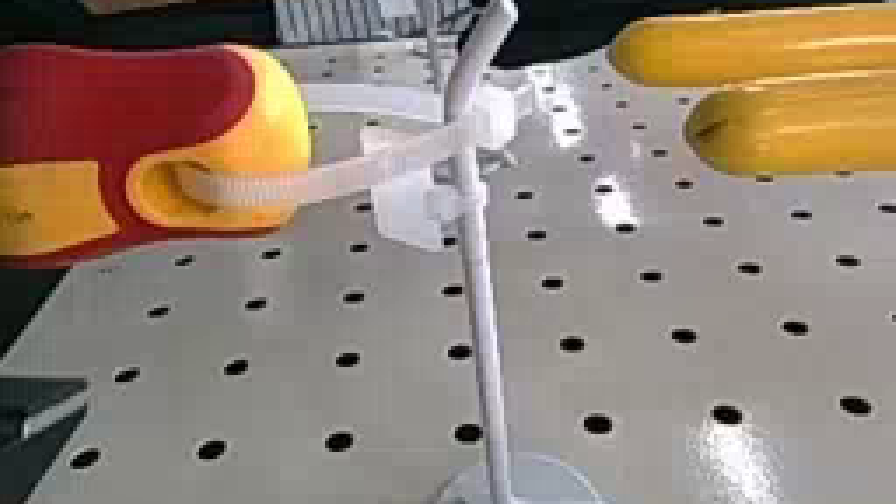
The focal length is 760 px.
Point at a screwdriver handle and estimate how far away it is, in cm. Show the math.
Position in the image: (15, 155)
Edge pixels: (50, 47), (50, 264)
Span in pixels = 264 - 47 = 217 px
True span ~ 2.9 cm
Distance from the camera = focal length * true span / span in pixels = 760 * 2.9 / 217 = 10.2 cm
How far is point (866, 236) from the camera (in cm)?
23.3
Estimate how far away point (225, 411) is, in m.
0.18
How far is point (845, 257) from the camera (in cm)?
22.4
